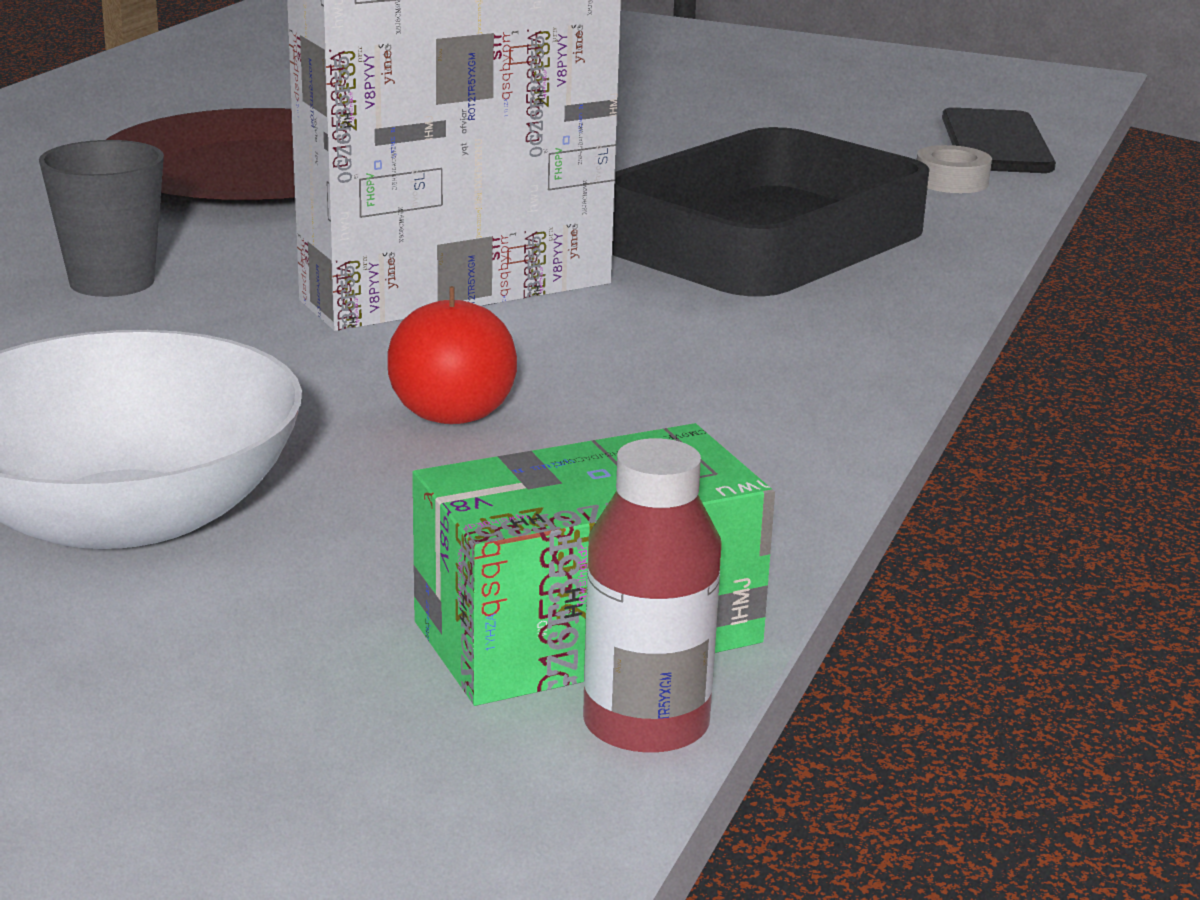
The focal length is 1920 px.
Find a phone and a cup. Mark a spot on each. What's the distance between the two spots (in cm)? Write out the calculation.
Phone: pixel (1000, 138), depth ≈ 143.8 cm
Cup: pixel (105, 213), depth ≈ 108.5 cm
Offset in the image plane ≈ 58.8 cm
Depth offset = 143.8 - 108.5 = 35.3 cm
Straight-line distance = √(offset in the image plane² + depth offset²) = √(58.8² + 35.3²) = 68.6 cm
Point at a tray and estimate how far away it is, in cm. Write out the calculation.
Location: (766, 195)
Opposite edges: (613, 211), (924, 211)
Size in pixels = 924 - 613 = 311 px
Real size ≈ 20.9 cm
Distance = focal length · real size / size in pixels = 1920 · 20.9 / 311 = 129.0 cm
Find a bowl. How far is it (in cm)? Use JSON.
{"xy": [136, 431], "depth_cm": 91.9}
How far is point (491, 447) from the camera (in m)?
0.95
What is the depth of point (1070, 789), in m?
1.82
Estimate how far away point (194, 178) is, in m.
1.30
